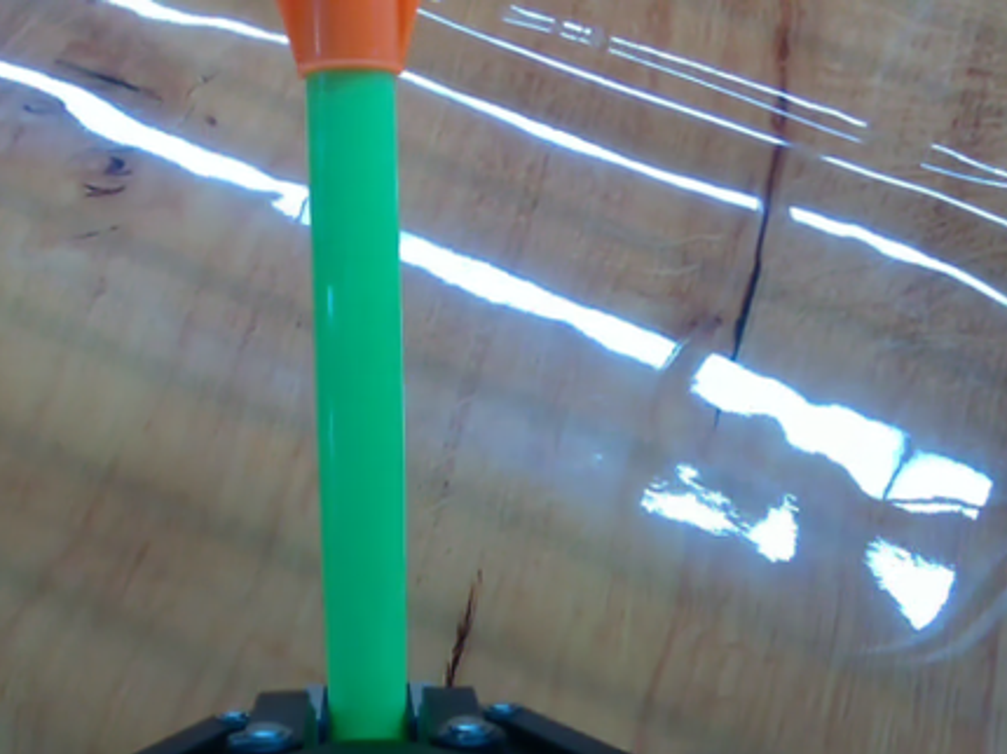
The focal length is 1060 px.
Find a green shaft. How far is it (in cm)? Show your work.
Location: (354, 125)
Endpoints: (318, 406), (402, 404)
Size in the image = √((402 − 318)² + (406 − 404)²) = 84 px
True size ≈ 1.1 cm
Distance from the camera = focal length × true size ÷ size in the image = 1060 × 1.1 ÷ 84 = 13.9 cm
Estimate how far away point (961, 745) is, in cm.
32.3
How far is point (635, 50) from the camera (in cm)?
42.2
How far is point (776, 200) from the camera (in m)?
0.398
